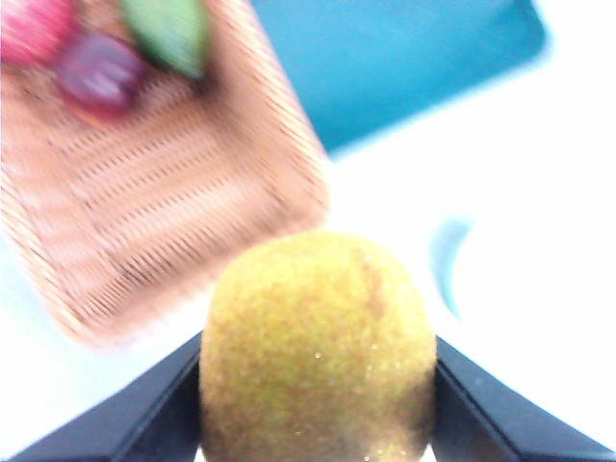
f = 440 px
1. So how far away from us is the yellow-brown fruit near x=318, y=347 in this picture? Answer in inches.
Approximately 3.1 in
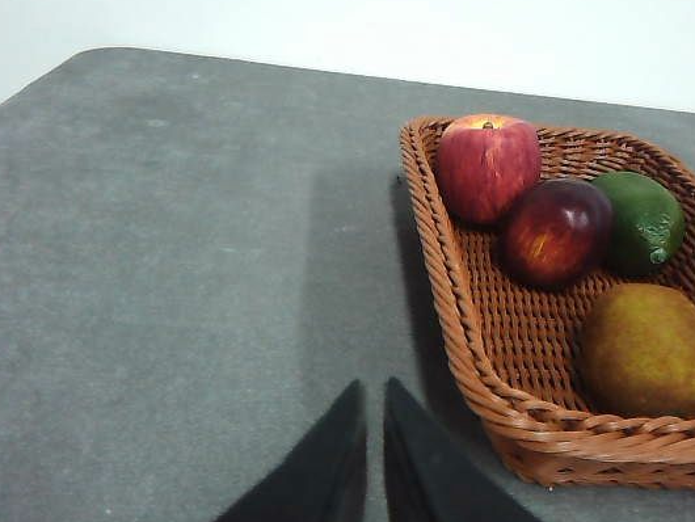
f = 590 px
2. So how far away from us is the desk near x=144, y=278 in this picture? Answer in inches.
Approximately 13.3 in
